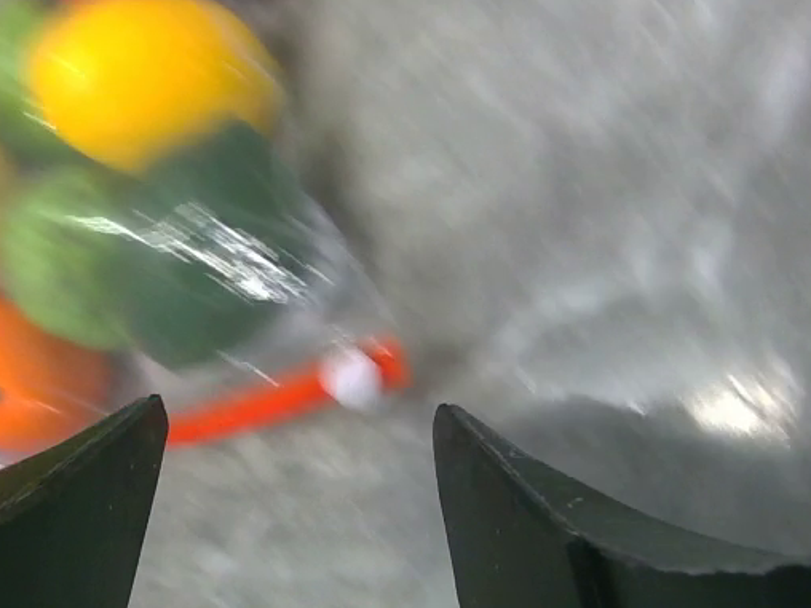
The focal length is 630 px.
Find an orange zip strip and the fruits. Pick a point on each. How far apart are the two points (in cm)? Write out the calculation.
Orange zip strip: at (269, 406), depth ≈ 19.3 cm
Fruits: at (146, 71), depth ≈ 20.5 cm
Gap across the image ≈ 11.7 cm
Depth gap = 20.5 − 19.3 = 1.2 cm
Straight-line distance = √(gap across the image² + depth gap²) = √(11.7² + 1.2²) = 11.8 cm
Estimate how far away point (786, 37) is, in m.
0.15
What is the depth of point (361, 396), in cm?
16.9
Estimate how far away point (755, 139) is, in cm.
14.9
